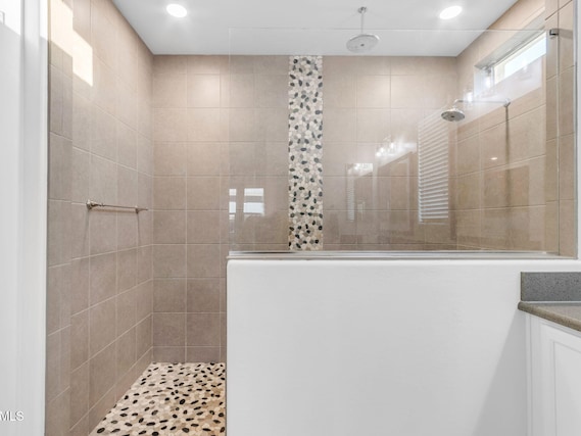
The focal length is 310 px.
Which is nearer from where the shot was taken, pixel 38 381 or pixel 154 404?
pixel 38 381

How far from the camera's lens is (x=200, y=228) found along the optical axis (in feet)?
9.06

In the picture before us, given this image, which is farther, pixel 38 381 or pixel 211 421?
pixel 211 421

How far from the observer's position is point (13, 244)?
1.33 metres

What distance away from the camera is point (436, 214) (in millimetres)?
1562

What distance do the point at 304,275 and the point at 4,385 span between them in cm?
137

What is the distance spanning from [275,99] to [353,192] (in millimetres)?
598

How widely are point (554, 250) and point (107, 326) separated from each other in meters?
2.52

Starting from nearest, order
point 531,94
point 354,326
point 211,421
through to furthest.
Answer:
point 354,326
point 531,94
point 211,421

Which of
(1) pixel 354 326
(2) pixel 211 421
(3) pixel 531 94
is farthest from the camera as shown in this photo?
(2) pixel 211 421

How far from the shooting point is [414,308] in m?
1.37

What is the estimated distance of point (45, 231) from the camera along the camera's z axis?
1.38 m

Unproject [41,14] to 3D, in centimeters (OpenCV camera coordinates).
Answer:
(-114, -93, 138)

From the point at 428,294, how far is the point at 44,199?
1757 mm

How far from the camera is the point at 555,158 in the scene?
1.52 metres

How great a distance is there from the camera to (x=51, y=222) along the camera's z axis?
1410 mm

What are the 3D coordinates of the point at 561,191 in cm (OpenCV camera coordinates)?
(124, -12, 150)

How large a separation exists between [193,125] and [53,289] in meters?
1.79

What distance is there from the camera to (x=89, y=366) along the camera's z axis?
180 centimetres

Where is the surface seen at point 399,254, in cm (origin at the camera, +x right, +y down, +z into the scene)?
(50, 17, 147)

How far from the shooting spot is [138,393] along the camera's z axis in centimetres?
223

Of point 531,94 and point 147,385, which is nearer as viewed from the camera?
point 531,94

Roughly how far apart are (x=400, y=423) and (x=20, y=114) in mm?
2126
